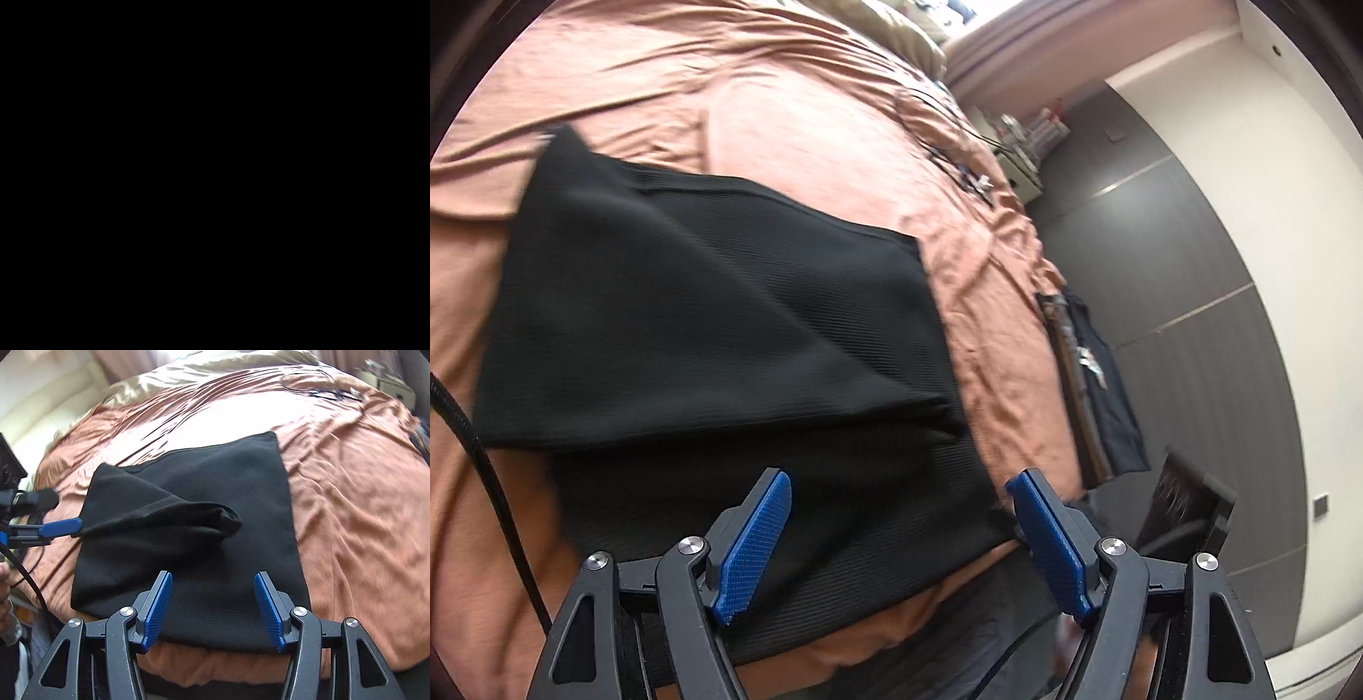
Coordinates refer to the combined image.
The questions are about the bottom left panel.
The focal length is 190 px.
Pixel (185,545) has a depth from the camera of 200 millimetres.
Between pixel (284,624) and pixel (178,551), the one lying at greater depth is pixel (178,551).
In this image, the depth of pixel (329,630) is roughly 69 millimetres.
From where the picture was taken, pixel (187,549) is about 201 millimetres away.
